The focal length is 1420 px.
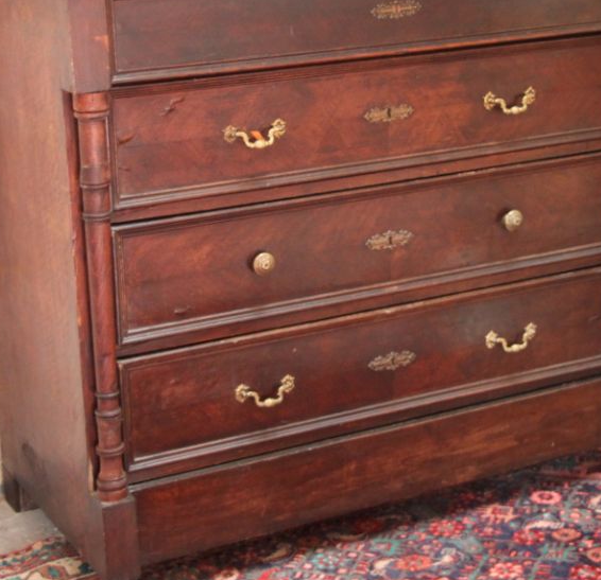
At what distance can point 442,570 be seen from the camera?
8.49ft

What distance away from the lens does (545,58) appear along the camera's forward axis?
2547 millimetres

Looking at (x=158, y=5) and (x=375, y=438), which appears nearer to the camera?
(x=158, y=5)

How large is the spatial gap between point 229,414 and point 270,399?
0.24ft

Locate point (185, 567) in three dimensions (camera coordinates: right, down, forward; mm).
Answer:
(-212, 511, 2624)

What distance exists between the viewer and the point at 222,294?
2.39 meters

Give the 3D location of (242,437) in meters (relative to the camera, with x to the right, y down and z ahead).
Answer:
(-0.10, 0.26, 2.48)

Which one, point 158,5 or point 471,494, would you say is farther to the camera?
point 471,494

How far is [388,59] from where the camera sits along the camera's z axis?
240 centimetres

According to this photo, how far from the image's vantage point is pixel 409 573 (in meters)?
2.58

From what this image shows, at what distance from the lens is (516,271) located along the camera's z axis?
2648 millimetres

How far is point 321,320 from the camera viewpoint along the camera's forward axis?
98.1 inches

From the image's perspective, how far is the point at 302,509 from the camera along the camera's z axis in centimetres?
257

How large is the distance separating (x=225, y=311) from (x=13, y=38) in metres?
0.57

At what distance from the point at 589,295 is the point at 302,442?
0.65 m

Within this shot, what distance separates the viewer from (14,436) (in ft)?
9.11

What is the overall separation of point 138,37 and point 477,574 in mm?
1139

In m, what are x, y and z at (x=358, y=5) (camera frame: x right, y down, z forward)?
(0.10, -0.47, 2.33)

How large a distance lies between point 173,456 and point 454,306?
590 mm

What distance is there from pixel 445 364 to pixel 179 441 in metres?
0.53

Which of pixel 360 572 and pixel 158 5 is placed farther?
pixel 360 572
